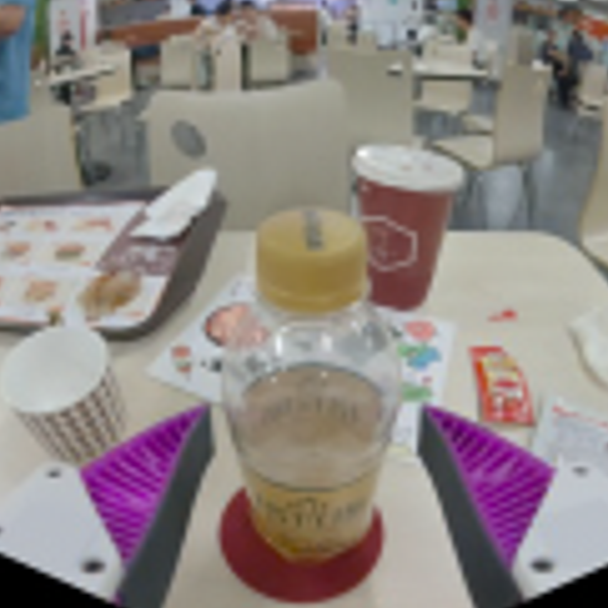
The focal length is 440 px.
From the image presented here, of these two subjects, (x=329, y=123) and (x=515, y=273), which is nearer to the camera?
(x=515, y=273)

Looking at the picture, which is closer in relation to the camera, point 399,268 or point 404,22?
point 399,268

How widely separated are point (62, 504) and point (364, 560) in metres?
0.176

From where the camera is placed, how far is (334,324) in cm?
11.6

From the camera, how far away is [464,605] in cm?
17.6

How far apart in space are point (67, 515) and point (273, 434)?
63 mm

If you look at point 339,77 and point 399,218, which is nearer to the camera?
point 399,218

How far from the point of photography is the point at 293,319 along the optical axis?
114 mm

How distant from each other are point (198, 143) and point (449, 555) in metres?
0.682

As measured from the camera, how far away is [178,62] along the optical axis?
3.260m

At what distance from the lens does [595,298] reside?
1.266ft

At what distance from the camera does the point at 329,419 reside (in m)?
0.117

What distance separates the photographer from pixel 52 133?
26.41 inches

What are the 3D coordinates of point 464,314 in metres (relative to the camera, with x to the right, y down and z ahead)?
(0.144, 0.012, 0.377)

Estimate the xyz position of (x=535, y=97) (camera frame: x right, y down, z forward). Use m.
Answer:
(0.960, -0.827, 1.485)

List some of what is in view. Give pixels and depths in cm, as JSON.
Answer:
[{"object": "matt red coaster", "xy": [304, 580], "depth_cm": 19.5}]

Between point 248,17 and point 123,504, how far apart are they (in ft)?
15.429

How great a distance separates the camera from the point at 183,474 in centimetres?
11.3
